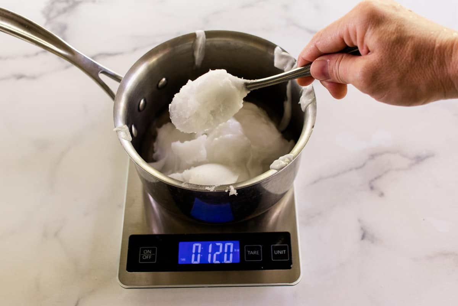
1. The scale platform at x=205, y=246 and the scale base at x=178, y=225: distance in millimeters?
31 mm.
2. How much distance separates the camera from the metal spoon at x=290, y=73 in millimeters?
493 mm.
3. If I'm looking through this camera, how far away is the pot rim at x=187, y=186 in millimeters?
459 mm.
